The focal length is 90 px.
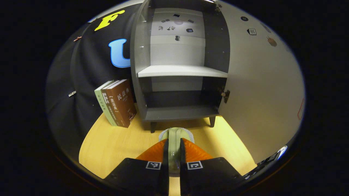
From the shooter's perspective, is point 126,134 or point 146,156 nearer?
point 146,156

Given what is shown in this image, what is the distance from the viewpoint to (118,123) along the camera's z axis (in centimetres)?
42.9

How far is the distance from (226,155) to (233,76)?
0.39m

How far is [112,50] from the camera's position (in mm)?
470

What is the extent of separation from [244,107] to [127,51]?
0.82 m

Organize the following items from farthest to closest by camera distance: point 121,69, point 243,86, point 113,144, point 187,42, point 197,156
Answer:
point 121,69 → point 187,42 → point 113,144 → point 243,86 → point 197,156

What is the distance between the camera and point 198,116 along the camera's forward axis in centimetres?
35.0

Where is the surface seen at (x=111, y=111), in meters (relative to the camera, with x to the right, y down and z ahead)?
(-0.344, 0.078, 0.384)

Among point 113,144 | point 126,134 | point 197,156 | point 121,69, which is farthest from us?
point 121,69

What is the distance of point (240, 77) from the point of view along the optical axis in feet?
0.72

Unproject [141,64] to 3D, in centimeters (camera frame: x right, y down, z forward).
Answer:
(-12.9, -15.5, 30.2)

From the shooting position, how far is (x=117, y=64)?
55.0cm

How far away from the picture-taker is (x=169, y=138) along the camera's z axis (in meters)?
0.13

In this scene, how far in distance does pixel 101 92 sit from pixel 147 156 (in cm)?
42.3

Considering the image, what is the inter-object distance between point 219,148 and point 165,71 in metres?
0.45

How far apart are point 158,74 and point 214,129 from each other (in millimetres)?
427

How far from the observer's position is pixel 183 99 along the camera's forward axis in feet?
1.57

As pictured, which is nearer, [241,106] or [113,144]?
[241,106]

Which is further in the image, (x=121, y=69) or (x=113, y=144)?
(x=121, y=69)

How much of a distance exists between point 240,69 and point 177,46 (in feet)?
1.35

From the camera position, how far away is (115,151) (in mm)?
275

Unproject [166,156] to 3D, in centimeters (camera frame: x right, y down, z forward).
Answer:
(-0.9, 7.4, 7.9)

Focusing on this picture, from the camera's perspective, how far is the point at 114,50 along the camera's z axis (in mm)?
475
